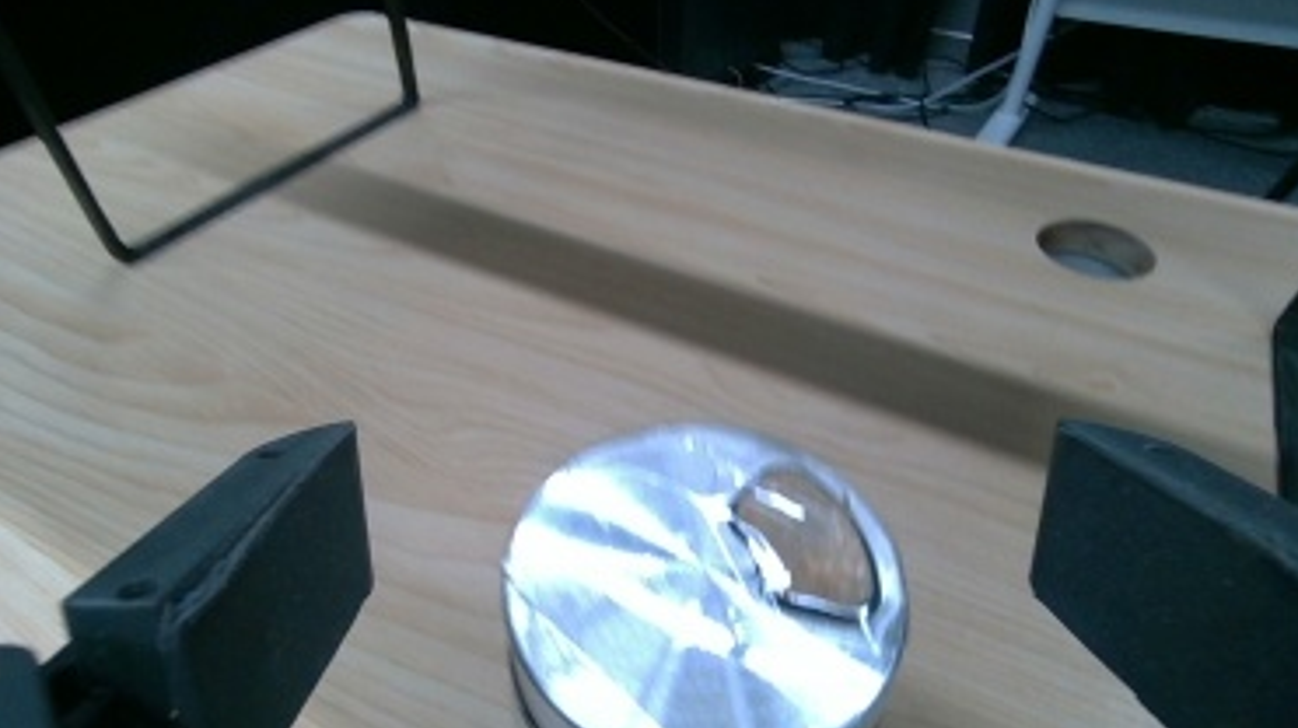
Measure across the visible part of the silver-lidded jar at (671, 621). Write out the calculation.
Physical size ≈ 5.1 cm
Endpoints: (505, 621), (907, 621)
Size in pixels = 907 − 505 = 402 px
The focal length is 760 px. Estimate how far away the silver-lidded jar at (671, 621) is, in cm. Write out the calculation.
Depth = focal length × physical size ÷ size in pixels = 760 × 5.1 ÷ 402 = 9.6 cm
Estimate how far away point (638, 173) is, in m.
0.396
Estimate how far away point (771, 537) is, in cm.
10.1
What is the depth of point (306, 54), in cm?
53.3
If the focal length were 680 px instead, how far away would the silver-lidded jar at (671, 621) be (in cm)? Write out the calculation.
Depth = focal length × physical size ÷ size in pixels = 680 × 5.1 ÷ 402 = 8.6 cm
